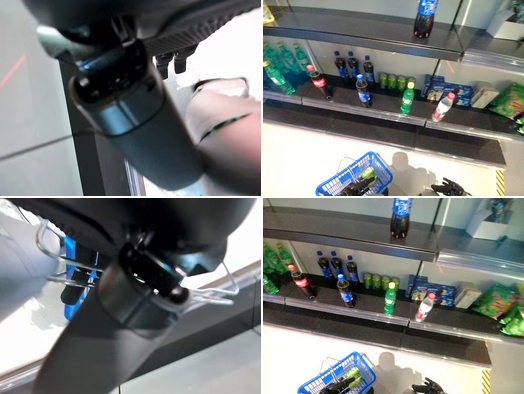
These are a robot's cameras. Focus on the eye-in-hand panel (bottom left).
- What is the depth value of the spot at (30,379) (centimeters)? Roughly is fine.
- 54 cm from the camera.
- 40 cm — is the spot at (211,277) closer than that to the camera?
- no
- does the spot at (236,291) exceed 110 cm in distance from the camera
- no
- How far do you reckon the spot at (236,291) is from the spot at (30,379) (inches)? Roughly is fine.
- Around 38 in, point to point.
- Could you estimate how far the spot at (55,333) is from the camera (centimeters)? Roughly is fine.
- It's roughly 60 cm from the lens.
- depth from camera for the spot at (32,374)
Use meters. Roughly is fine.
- 0.54 m, roughly.
